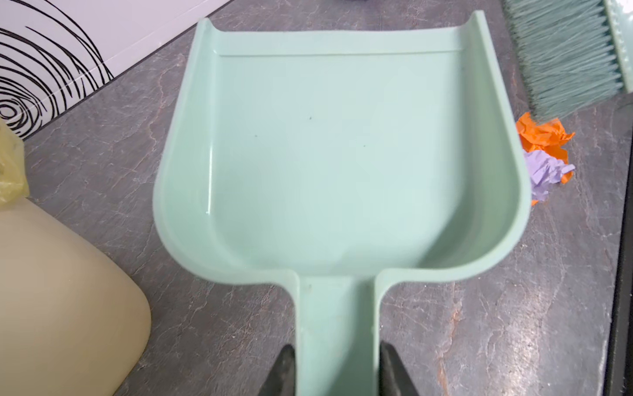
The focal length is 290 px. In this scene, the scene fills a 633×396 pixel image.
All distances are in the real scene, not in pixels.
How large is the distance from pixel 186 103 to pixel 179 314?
0.229 metres

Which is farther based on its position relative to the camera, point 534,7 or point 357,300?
point 534,7

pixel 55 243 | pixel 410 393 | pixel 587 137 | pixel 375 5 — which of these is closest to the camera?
pixel 410 393

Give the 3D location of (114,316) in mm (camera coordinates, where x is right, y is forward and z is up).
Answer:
(-154, 241, -85)

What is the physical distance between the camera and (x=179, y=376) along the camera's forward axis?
271 millimetres

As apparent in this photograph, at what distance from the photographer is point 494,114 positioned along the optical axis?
11.9 cm

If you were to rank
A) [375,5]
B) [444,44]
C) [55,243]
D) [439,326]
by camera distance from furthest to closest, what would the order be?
[375,5]
[439,326]
[55,243]
[444,44]

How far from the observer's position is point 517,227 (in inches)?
3.70

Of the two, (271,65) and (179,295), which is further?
(179,295)

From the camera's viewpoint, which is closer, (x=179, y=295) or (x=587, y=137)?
(x=179, y=295)

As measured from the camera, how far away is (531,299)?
269 millimetres

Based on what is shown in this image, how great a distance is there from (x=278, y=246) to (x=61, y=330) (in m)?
0.163

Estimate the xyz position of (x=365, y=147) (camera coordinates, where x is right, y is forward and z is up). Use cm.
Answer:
(2.4, 13.9, 2.2)

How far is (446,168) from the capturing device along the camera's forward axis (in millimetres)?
133

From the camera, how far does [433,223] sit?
0.129 metres

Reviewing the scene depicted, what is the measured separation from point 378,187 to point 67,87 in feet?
1.884

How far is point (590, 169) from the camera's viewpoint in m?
0.332

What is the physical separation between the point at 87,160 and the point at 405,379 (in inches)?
18.68

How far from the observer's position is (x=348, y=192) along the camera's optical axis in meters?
0.136

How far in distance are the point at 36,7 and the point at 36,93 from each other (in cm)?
11.2

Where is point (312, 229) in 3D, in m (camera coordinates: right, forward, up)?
(-0.001, 0.135, -0.013)

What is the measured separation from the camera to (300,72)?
15.0 cm
